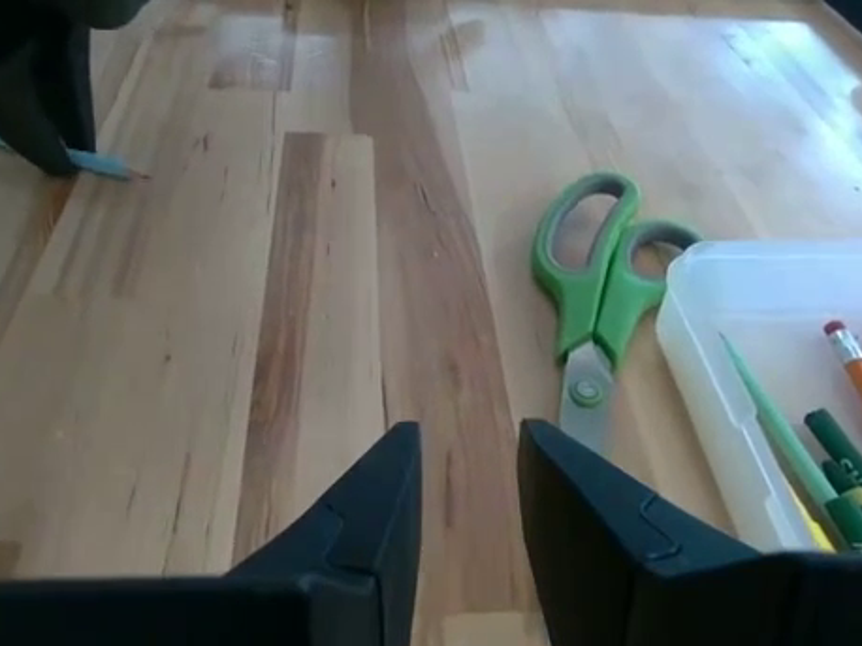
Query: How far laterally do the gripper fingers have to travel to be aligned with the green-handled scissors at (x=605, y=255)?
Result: The off-center distance of the green-handled scissors at (x=605, y=255) from the gripper centerline is 3 in right.
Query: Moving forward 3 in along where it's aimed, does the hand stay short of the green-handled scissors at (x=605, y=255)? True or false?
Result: true
